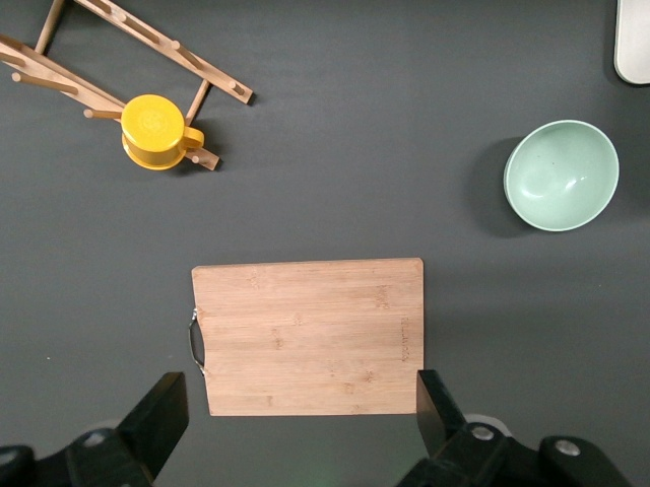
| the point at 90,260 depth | 0.586 m. |
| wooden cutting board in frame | Y. |
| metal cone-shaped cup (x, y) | Not in view. |
